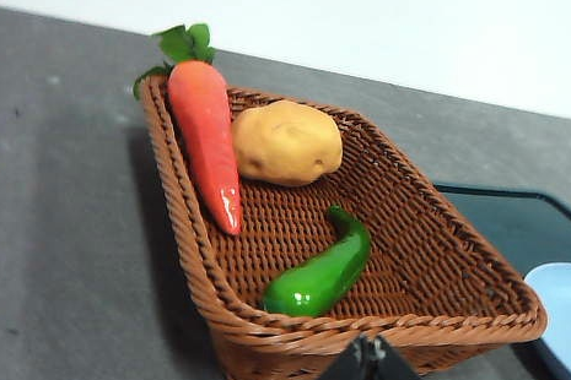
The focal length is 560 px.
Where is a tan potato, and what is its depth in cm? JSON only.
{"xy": [286, 144], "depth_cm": 40.6}
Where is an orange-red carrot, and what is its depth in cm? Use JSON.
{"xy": [206, 144], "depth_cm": 37.3}
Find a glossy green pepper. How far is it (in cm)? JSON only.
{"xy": [322, 276], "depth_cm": 30.4}
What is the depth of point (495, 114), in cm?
96.0
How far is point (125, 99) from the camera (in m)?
0.510
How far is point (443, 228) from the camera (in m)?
0.382
